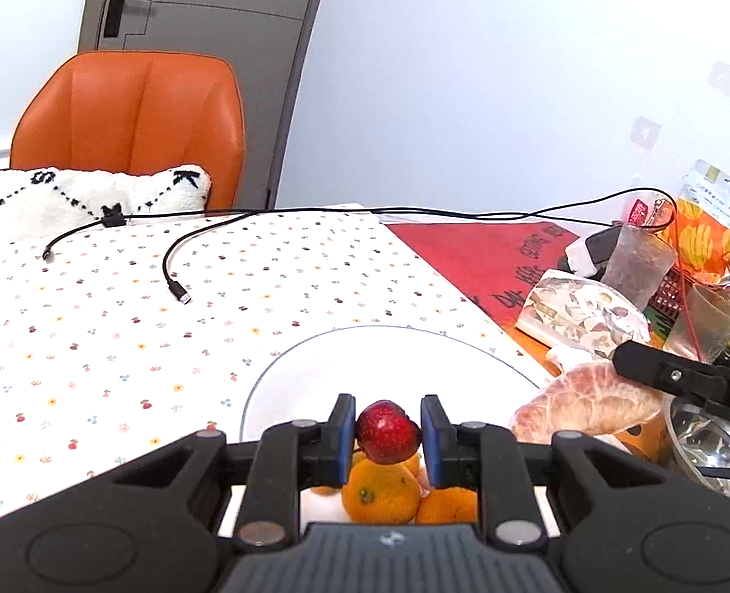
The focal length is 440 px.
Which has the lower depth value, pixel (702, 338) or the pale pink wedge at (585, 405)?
The pale pink wedge at (585, 405)
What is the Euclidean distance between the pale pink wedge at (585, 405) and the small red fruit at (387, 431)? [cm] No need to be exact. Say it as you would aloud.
Twelve centimetres
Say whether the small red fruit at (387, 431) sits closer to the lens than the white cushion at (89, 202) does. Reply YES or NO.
YES
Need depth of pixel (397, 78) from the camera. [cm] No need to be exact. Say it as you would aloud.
One hundred fifteen centimetres
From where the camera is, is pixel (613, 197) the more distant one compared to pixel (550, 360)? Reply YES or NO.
YES
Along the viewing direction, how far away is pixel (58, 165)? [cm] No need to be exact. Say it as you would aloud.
Sixty-four centimetres
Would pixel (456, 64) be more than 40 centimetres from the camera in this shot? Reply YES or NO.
YES
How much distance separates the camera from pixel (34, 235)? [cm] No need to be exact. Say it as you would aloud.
Fifty-six centimetres
